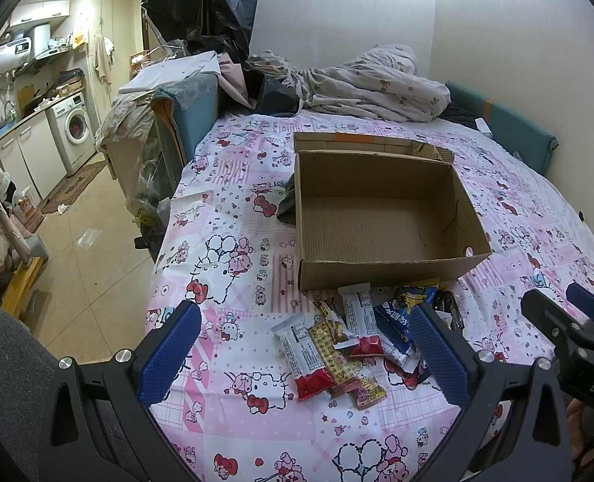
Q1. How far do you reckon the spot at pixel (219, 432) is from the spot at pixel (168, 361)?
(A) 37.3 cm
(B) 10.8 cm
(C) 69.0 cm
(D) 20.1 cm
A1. D

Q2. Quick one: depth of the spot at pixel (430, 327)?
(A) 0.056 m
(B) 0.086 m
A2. B

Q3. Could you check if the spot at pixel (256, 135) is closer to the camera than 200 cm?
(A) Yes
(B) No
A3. A

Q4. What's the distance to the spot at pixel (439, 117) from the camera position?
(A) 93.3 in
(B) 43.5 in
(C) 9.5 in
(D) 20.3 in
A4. B

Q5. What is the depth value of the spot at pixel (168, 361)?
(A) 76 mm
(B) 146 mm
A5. A

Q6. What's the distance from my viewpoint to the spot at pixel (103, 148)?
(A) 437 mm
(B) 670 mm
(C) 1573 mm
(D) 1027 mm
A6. B

